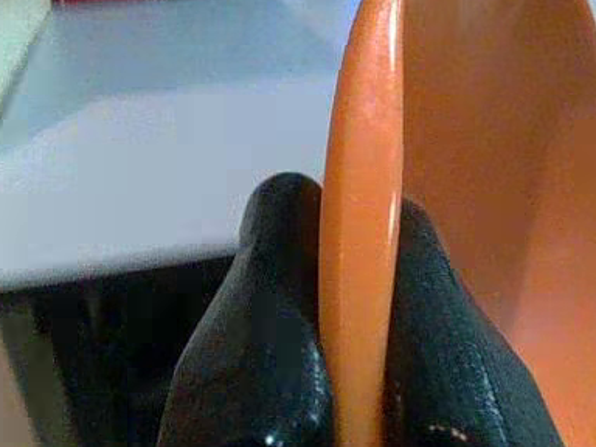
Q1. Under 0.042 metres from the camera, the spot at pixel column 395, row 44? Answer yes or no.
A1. No

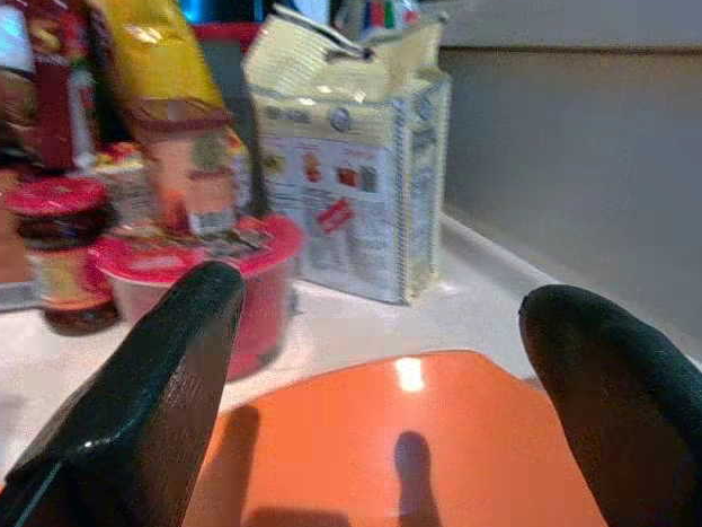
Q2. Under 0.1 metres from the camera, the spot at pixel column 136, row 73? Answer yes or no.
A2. No

